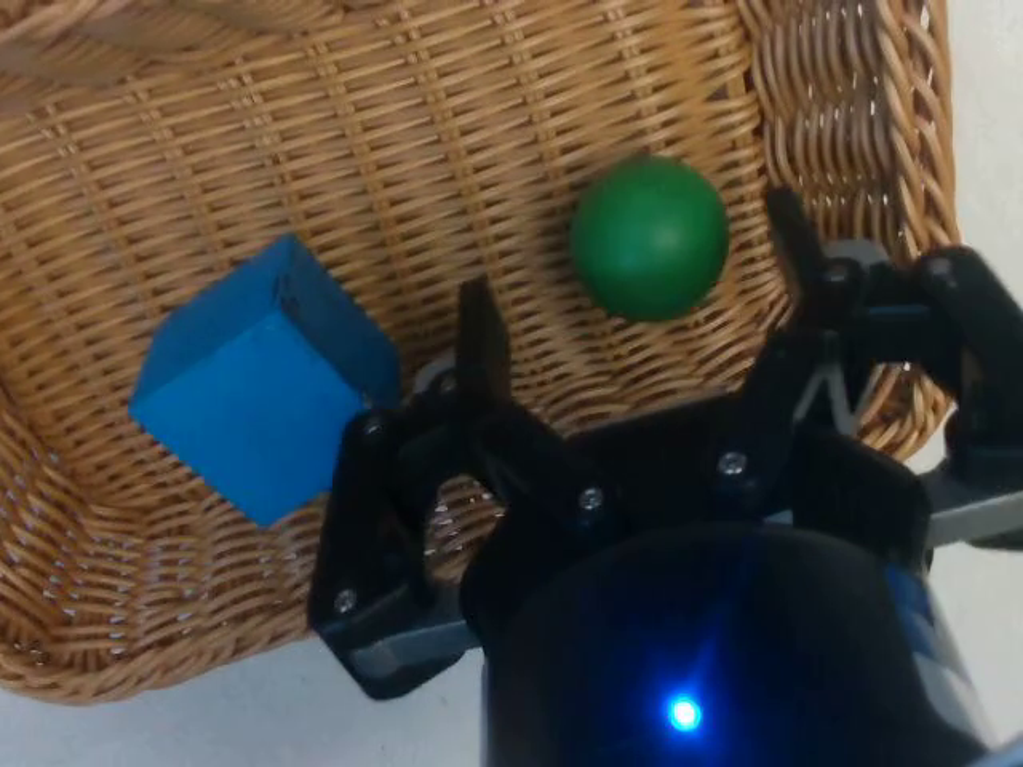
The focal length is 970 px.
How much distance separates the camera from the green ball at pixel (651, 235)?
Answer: The estimated depth of the green ball at pixel (651, 235) from the camera is 10.0 in.
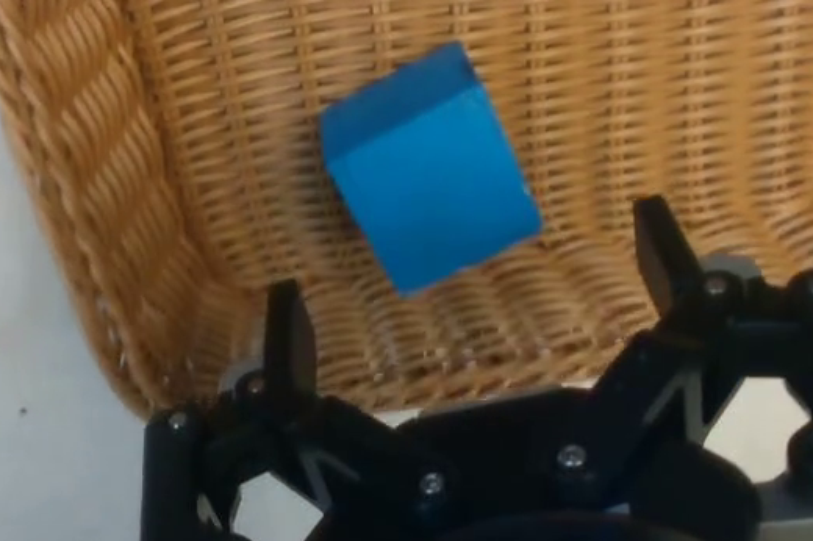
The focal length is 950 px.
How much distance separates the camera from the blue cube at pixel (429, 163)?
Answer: The estimated depth of the blue cube at pixel (429, 163) from the camera is 10.6 in.
